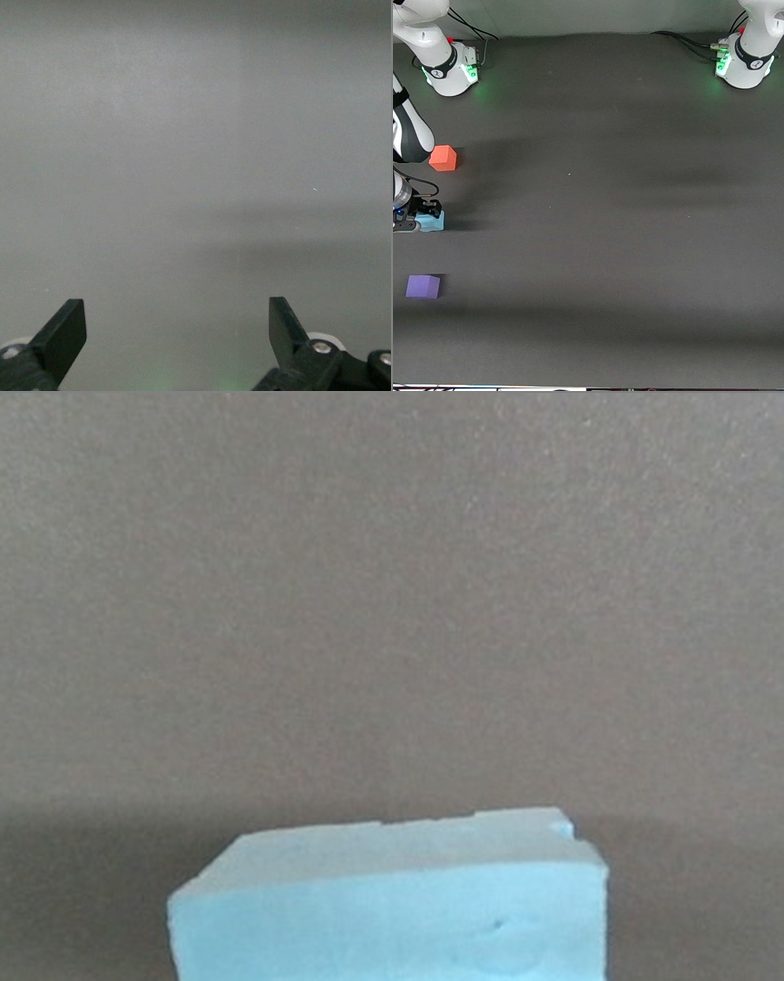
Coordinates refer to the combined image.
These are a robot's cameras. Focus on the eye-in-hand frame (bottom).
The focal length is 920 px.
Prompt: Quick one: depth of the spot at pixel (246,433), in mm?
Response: 209 millimetres.

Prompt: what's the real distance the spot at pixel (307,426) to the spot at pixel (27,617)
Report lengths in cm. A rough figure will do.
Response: 8 centimetres.

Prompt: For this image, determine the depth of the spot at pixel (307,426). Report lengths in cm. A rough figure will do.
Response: 21 centimetres.

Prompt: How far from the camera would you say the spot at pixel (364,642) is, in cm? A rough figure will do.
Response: 21 centimetres.

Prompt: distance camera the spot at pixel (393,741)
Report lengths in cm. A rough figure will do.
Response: 21 centimetres.

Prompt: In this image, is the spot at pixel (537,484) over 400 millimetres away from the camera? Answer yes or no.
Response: No.

